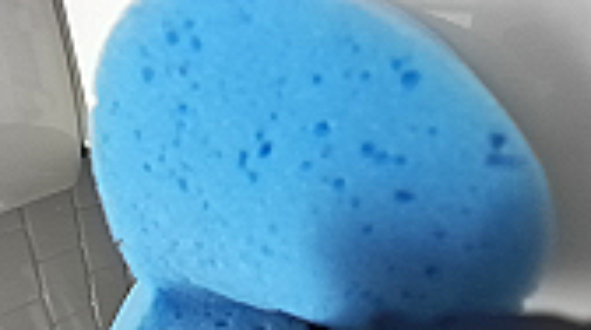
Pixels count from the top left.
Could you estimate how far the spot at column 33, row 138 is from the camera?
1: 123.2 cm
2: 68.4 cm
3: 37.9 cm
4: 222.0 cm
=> 3
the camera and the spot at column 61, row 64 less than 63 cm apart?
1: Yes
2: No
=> 1
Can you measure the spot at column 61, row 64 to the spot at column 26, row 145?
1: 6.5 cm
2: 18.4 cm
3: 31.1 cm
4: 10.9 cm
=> 4
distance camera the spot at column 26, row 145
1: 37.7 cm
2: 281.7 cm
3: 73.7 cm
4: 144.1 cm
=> 1
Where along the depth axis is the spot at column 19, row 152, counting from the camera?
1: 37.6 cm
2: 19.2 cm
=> 1
